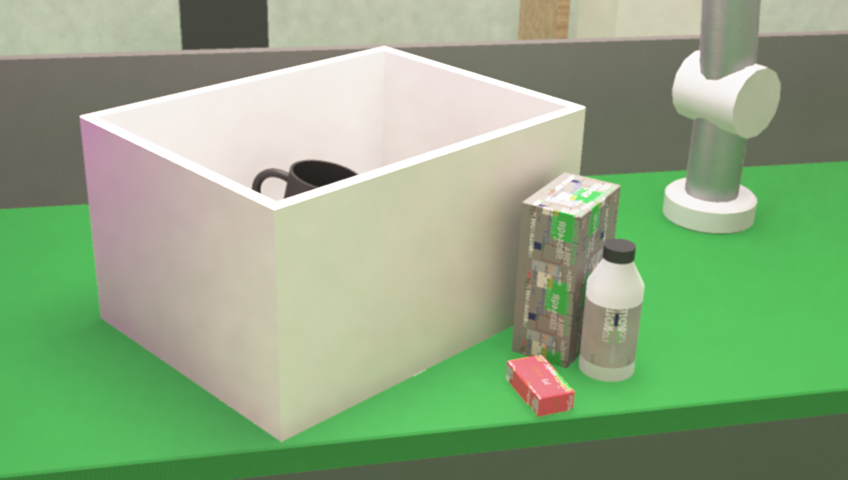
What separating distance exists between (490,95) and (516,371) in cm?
32.5

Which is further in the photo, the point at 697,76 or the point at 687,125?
the point at 687,125

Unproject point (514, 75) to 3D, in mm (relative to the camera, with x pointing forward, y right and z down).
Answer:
(1638, 132, -240)

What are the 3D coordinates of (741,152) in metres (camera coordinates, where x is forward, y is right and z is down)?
(1.391, 0.393, -0.108)

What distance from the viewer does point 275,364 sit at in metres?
0.949

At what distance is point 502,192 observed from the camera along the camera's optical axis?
3.581ft

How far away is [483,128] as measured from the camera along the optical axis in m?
1.242

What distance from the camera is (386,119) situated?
1.353 metres

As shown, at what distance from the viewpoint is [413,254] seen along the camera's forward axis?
102.5 cm

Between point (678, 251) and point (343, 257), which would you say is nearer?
point (343, 257)

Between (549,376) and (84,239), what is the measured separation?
611 millimetres

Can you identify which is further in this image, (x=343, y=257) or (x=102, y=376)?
(x=102, y=376)

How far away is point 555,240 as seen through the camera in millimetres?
1057

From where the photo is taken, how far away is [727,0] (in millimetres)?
1294

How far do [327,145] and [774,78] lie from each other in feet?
1.781

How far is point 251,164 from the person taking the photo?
123.3cm

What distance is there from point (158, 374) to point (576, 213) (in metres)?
0.424
